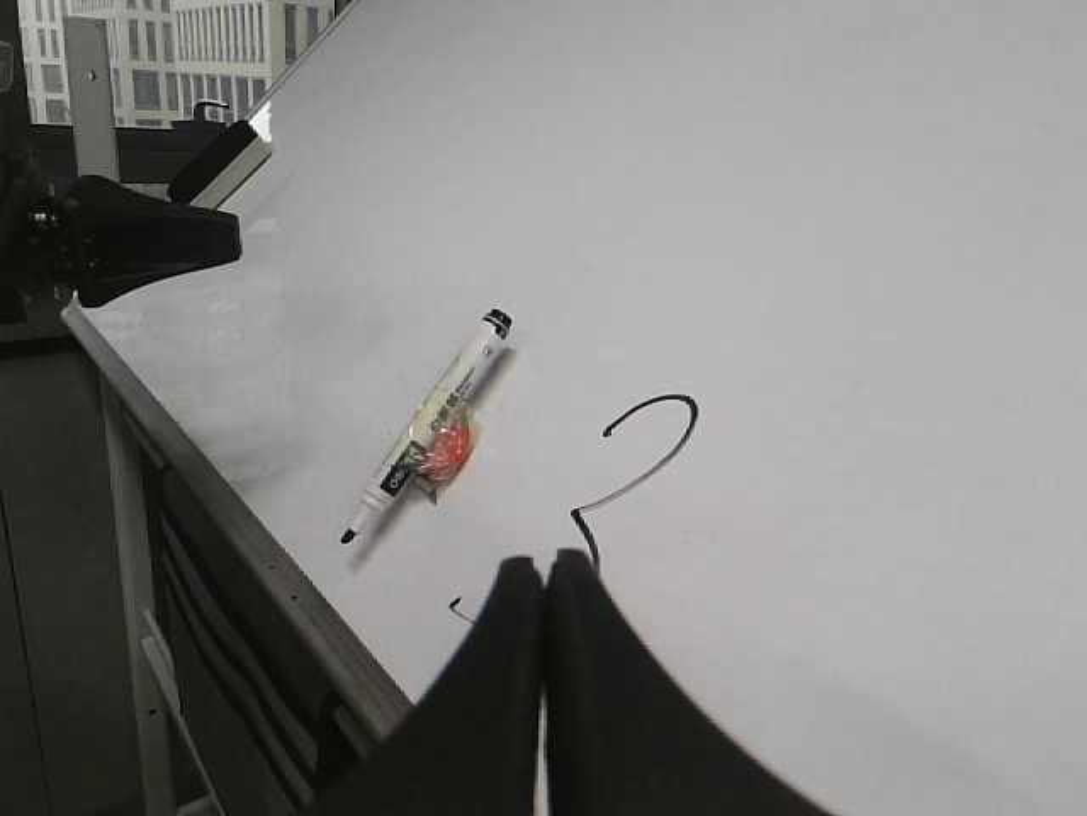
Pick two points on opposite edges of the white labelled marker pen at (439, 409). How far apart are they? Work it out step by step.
Actual span ~ 13.8 cm
Endpoints: (344, 543), (507, 315)
Span in pixels = sqrt((507 - 344)**2 + (543 - 315)**2) = 280 px
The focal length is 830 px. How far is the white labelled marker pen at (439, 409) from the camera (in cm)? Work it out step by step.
Distance = focal length * actual span / span in pixels = 830 * 13.8 / 280 = 40.9 cm
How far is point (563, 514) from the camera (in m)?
0.359
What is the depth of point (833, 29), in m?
0.439
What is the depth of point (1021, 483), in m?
0.260
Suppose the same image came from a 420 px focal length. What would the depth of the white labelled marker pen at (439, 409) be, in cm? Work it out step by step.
Distance = focal length * actual span / span in pixels = 420 * 13.8 / 280 = 20.7 cm
